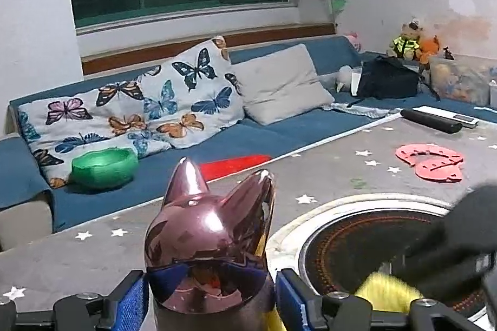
What would a ruler say the green bowl is, lengthwise? I need it in cm. No need to be exact. Spell it out. -> Twenty-seven centimetres.
Estimate how far from the lens the cloth is. I need it in cm. No need to be exact. Spell it out. -> Eighteen centimetres.
checking depth order, the shiny purple cat-shaped container or the round inset burner nearer the camera? -> The shiny purple cat-shaped container.
Depth reading at the grey star-patterned table cover? I need it in cm. No need to be exact. Spell it out. -> Sixty-two centimetres.
